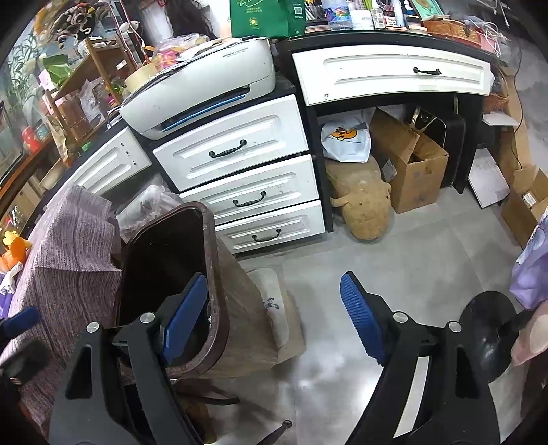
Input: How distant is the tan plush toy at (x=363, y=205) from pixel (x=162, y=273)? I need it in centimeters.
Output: They're about 64.7 cm apart.
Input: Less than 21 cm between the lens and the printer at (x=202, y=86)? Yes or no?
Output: No
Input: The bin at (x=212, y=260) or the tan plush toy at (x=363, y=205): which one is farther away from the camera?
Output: That's the tan plush toy.
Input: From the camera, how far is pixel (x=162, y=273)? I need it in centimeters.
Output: About 42.5 cm from the camera.
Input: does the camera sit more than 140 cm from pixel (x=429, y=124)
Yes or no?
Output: No
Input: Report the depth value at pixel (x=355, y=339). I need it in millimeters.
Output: Maybe 578 mm.
